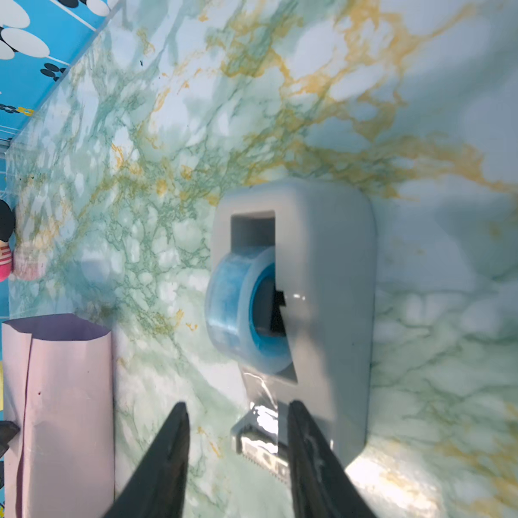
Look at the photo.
Operator: After a quarter turn to the right, which edge would the pink paper @ (x=59, y=462) be closer to, the top or bottom?
Robot: top
Operator: Would taping a card over the right half of the image leave the pink paper @ (x=59, y=462) mostly uncovered?
Robot: yes
